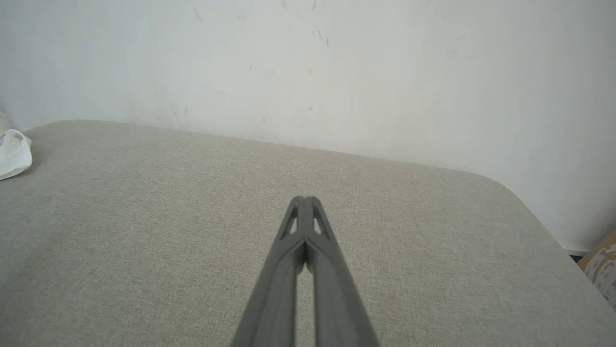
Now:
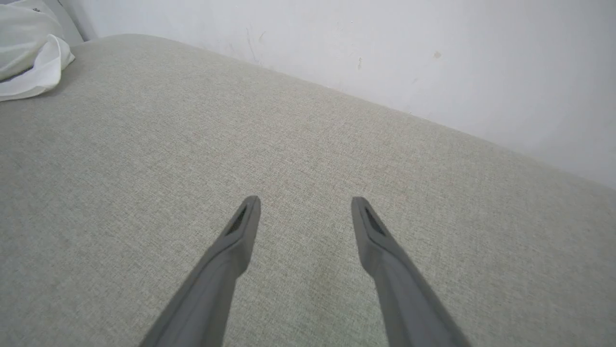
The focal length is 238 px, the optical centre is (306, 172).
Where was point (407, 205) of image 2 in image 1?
[296, 190]
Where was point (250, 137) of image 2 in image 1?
[197, 174]
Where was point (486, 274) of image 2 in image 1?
[336, 211]
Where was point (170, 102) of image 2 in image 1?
[132, 164]
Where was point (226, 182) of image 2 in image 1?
[188, 199]
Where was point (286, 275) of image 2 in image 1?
[234, 232]
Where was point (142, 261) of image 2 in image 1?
[148, 246]
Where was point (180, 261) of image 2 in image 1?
[171, 240]
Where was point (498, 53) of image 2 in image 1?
[342, 102]
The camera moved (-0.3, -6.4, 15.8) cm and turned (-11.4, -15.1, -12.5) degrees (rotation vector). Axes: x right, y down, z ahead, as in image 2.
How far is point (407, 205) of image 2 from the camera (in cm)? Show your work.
Match in image 1: (296, 190)
Lens distortion: small
With the camera's turn undone = (296, 190) rotated by (11.4, 15.1, 12.5) degrees = (361, 147)
Shift in y = 147 - 205 = -58 px
Pixels from centre = 147 - 172 = -25 px
Depth = (focal length × move down - pixels from centre × move ahead) / shift = (238 × (-6.4) - (-25) × 15.8) / (-58) = (-1523.2 - (-395)) / (-58) = -1128.2 / (-58) = 19.5 cm
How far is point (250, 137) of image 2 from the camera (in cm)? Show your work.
Match in image 1: (197, 174)
Lens distortion: small
With the camera's turn undone = (197, 174) rotated by (11.4, 15.1, 12.5) degrees = (271, 112)
Shift in y = 112 - 137 = -25 px
Pixels from centre = 112 - 172 = -60 px
Depth = (focal length × move down - pixels from centre × move ahead) / shift = (238 × (-6.4) - (-60) × 15.8) / (-25) = (-1523.2 - (-948)) / (-25) = -575.2 / (-25) = 23.0 cm
